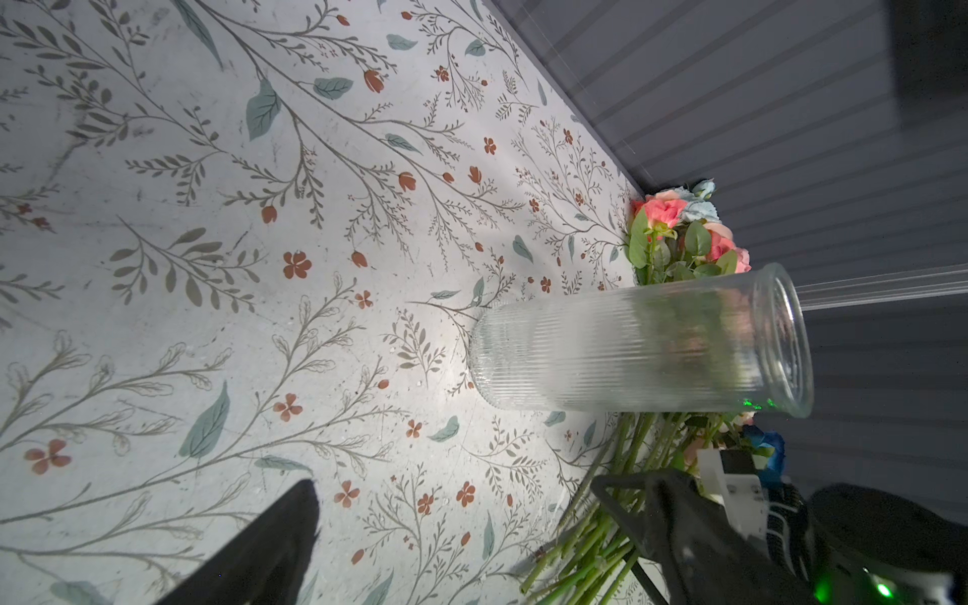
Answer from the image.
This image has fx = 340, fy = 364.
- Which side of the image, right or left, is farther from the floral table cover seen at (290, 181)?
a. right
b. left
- a
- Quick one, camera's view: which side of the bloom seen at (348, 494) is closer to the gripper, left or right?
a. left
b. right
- b
